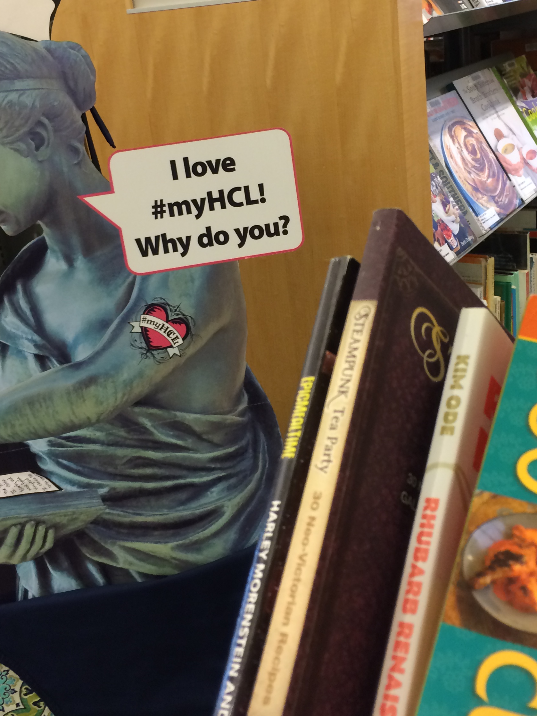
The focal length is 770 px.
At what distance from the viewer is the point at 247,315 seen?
112 centimetres

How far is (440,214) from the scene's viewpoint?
145 cm

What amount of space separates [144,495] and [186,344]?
16 centimetres

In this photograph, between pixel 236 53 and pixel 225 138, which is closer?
pixel 225 138

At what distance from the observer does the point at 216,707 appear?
1.49ft

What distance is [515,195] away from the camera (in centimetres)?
174

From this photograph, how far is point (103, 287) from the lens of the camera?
0.78 meters

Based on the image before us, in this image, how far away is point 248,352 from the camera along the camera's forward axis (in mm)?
1163

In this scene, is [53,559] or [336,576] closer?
[336,576]

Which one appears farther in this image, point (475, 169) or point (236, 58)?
point (475, 169)

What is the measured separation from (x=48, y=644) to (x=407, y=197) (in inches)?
26.0

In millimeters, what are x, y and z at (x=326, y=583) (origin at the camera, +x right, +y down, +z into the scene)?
(34, 129, 458)

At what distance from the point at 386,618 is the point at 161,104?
0.74m

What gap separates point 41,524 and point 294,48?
623 mm

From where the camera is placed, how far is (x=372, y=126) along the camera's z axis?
94 centimetres

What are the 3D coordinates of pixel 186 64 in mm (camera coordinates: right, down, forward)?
(-106, -379, 976)

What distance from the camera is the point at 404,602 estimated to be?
454mm

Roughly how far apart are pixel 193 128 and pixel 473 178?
0.79 m

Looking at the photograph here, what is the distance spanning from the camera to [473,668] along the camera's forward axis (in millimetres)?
413

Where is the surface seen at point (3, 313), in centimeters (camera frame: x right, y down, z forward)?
(-28, -5, 81)

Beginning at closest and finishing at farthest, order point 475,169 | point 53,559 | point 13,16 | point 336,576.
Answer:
point 336,576 → point 13,16 → point 53,559 → point 475,169

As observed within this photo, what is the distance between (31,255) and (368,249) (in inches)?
17.3

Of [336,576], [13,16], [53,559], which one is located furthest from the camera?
[53,559]
